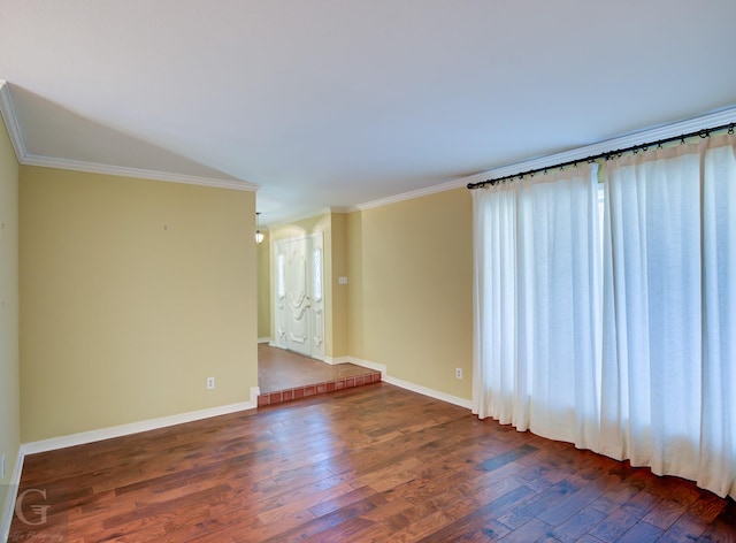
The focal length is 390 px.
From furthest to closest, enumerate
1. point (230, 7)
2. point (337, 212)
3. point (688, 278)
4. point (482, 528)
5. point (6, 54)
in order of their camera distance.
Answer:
1. point (337, 212)
2. point (688, 278)
3. point (482, 528)
4. point (6, 54)
5. point (230, 7)

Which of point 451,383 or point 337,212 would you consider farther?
point 337,212

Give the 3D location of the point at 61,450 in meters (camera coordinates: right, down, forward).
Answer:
(-2.58, 1.50, 3.30)

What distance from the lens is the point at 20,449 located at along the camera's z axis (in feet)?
10.3

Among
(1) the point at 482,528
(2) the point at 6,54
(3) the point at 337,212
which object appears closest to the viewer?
(2) the point at 6,54

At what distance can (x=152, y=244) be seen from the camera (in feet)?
12.4

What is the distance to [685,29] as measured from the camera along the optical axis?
5.45 ft

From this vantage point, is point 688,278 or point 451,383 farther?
point 451,383

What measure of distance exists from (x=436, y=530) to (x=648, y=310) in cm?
212

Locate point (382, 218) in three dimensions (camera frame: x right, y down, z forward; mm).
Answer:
(197, -734, 5387)

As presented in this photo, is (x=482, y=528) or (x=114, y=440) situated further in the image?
(x=114, y=440)

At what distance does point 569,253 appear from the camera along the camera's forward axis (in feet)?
10.9

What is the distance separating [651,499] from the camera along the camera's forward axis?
2498mm

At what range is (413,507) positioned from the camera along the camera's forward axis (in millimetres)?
2438

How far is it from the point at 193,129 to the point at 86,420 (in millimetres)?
2731

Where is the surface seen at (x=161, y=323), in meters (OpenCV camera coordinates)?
(-2.02, 0.51, 3.83)

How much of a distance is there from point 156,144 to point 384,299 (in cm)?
331

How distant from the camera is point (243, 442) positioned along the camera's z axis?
3441 mm

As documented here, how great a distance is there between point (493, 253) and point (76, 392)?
4.00m

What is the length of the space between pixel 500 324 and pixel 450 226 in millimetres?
1257

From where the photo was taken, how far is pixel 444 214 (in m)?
4.50

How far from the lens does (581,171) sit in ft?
10.5

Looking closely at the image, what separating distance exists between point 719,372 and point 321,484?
2.71 metres
